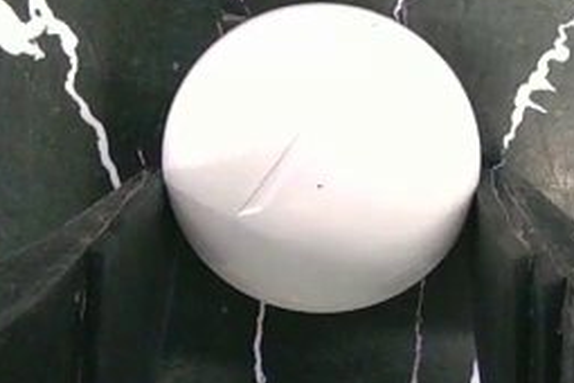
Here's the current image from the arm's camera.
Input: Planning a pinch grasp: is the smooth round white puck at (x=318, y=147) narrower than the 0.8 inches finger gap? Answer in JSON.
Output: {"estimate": false}
